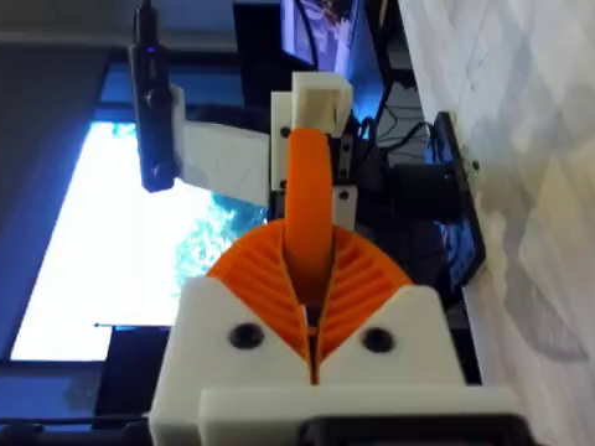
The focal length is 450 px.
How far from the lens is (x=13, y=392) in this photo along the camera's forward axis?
7.063 feet

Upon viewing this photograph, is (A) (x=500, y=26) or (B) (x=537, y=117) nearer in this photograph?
(B) (x=537, y=117)

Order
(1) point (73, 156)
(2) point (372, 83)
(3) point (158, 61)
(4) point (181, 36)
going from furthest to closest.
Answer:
(4) point (181, 36) > (1) point (73, 156) > (2) point (372, 83) > (3) point (158, 61)

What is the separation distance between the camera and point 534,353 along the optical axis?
13.10 inches

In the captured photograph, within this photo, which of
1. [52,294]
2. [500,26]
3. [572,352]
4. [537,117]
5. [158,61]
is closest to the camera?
[572,352]

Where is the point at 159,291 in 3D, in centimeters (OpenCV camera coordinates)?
(-76.1, 37.9, 251.9)

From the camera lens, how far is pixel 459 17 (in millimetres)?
500

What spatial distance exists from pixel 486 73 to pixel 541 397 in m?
0.29

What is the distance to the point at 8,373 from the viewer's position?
2.19 metres

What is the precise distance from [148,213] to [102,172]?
1.362ft

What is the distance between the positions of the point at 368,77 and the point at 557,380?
823 millimetres

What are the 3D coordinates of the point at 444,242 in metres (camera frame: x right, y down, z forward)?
(0.164, 0.021, 0.504)

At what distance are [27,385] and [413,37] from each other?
233.3 centimetres

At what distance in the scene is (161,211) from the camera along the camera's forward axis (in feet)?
9.02

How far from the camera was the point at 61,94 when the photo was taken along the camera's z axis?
307.3 cm

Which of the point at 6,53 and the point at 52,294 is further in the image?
the point at 6,53

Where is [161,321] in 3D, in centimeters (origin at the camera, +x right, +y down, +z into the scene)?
(-72.4, 52.6, 244.1)

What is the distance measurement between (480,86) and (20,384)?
2.45 meters

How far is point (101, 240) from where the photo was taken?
2.61 m

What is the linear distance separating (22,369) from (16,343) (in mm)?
162

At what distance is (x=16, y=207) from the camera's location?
2624 mm

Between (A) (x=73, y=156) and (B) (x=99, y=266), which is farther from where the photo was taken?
(A) (x=73, y=156)

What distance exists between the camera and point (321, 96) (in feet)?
0.93
